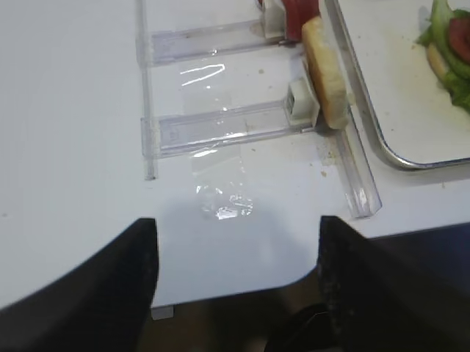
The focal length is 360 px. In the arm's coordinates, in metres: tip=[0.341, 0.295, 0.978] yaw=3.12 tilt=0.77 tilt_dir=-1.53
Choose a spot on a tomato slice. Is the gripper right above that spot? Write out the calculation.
Tomato slice: at (459, 26)
Going straight down, the gripper lands at: (248, 279)
Gap right in the image ~ 0.185 m
Gap up in the image ~ 0.204 m
Image right, in the arm's axes = (cos(yaw), sin(yaw)) = (cos(3.12), sin(3.12)) = (-1.000, 0.022)
Image up, in the arm's axes = (-sin(yaw), cos(yaw)) = (-0.022, -1.000)
Move = gap right * image right + gap up * image up = 0.185 * (-1.000, 0.022) + 0.204 * (-0.022, -1.000) = (-0.189, -0.200) m
Goal = tip + move = (0.341, 0.295) + (-0.189, -0.200) = (0.152, 0.095) m
Length of the move = sqrt((-0.189)**2 + (-0.200)**2) = 0.275 m
Lined up (within 0.02 m)? 0.275 >= 0.02, so no
